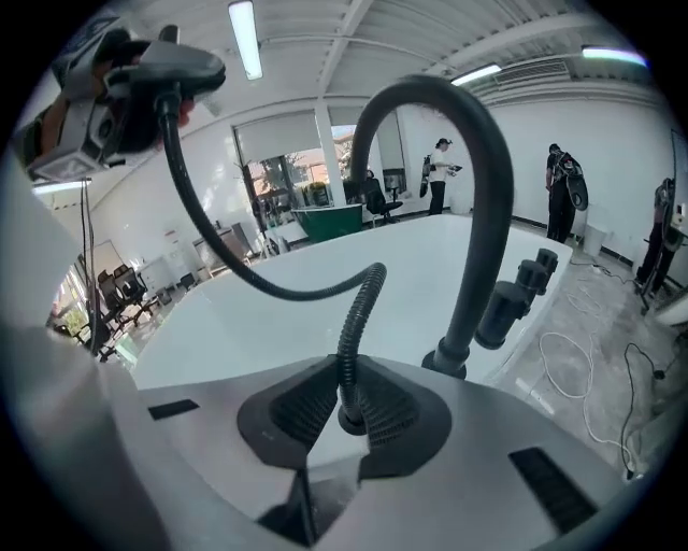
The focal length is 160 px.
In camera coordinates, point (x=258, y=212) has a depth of 2.44 m.
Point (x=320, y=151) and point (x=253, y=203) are 1.67 m apart.
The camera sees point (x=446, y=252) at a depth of 0.86 m.
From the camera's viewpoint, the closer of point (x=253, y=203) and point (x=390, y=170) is point (x=253, y=203).
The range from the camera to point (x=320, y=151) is 2.69 m.
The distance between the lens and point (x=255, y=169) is 2.49 m.
